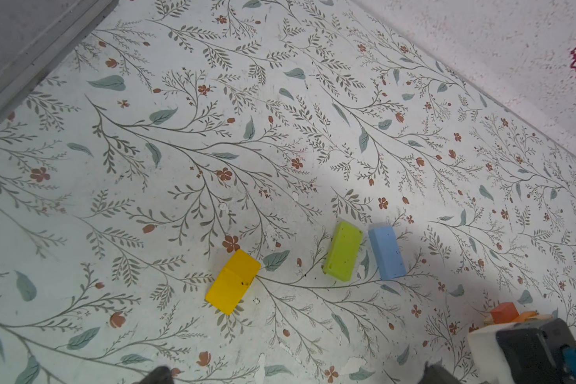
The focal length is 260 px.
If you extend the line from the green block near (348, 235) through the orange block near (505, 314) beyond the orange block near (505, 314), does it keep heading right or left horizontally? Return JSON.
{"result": "right"}
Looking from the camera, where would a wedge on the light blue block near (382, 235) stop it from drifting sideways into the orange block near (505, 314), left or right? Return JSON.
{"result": "right"}
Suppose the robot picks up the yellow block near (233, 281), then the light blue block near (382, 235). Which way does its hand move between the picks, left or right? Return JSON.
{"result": "right"}
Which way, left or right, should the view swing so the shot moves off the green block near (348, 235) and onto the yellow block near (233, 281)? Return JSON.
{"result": "left"}
